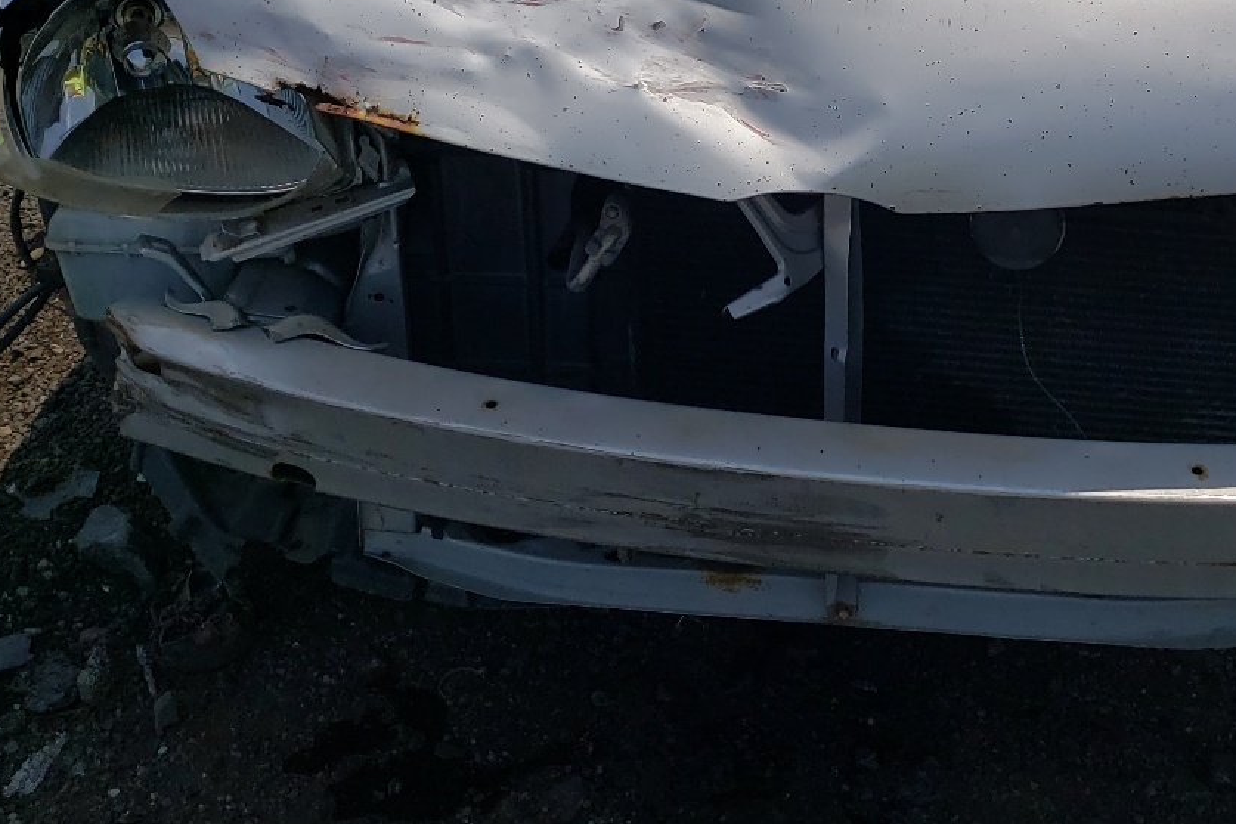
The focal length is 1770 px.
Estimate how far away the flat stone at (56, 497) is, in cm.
203.9
